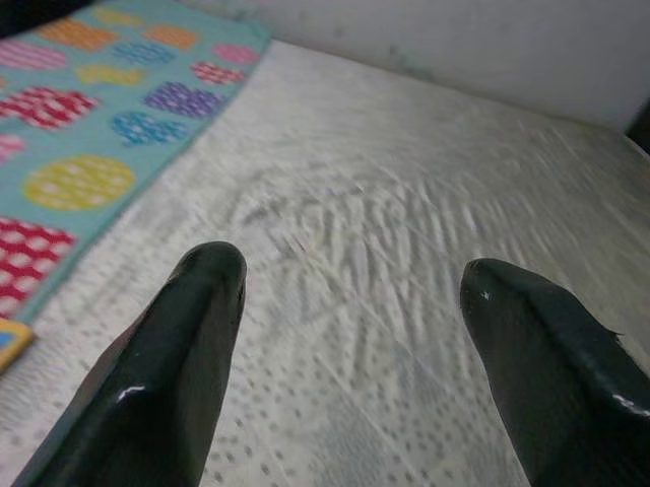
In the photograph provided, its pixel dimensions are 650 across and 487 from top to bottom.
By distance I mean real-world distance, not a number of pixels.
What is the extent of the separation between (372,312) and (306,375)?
0.126 m

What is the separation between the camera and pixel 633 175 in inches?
43.38

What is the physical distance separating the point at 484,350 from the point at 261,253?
1.535ft

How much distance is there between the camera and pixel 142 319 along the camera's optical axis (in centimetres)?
6.9

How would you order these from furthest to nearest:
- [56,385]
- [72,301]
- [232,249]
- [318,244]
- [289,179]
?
[289,179] → [318,244] → [72,301] → [56,385] → [232,249]

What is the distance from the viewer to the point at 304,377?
1.369 feet

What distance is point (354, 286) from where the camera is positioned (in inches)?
20.97

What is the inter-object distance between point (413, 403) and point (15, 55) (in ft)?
3.106

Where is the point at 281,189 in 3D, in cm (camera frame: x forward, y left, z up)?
(66.6, 7.8, 8.9)

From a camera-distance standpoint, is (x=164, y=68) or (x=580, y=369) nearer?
(x=580, y=369)

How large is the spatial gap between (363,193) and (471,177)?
0.945 feet

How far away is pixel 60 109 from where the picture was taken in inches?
27.16

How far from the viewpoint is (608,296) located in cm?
65.1

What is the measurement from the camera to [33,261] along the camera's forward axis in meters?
0.448

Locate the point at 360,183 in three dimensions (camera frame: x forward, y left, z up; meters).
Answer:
(0.734, -0.054, 0.109)

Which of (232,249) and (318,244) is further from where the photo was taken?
(318,244)

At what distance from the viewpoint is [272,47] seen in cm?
119.9

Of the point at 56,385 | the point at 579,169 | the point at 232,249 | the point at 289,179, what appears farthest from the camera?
the point at 579,169

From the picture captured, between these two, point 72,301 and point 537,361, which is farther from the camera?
point 72,301

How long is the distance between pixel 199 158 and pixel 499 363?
0.665 metres

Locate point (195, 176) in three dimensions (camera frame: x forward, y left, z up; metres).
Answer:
(0.638, 0.209, 0.106)

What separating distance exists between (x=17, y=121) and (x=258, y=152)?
0.374 m

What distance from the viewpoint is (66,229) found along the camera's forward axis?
49.2 centimetres
